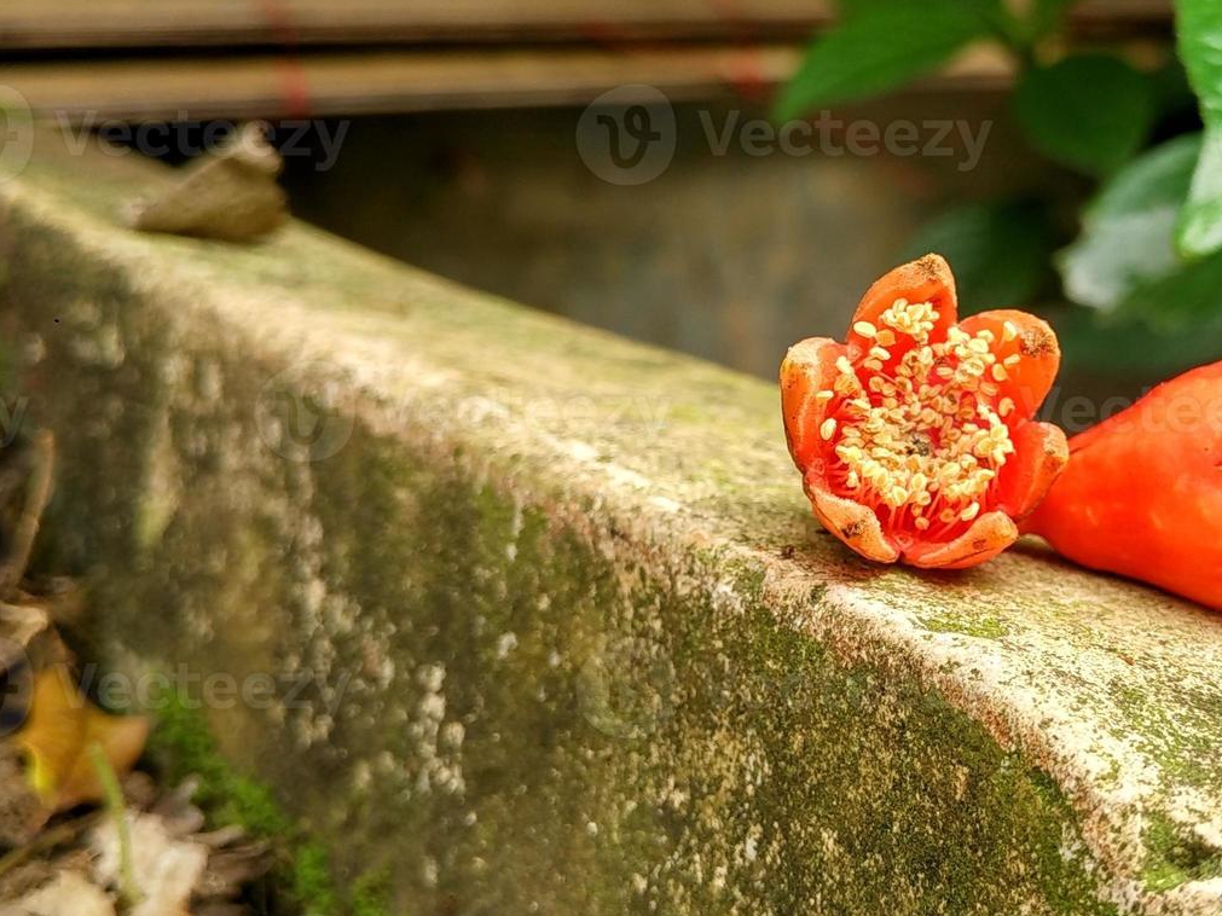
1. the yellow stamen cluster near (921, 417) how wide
1.8 cm.
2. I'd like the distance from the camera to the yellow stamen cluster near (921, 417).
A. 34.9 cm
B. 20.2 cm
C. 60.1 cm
B.
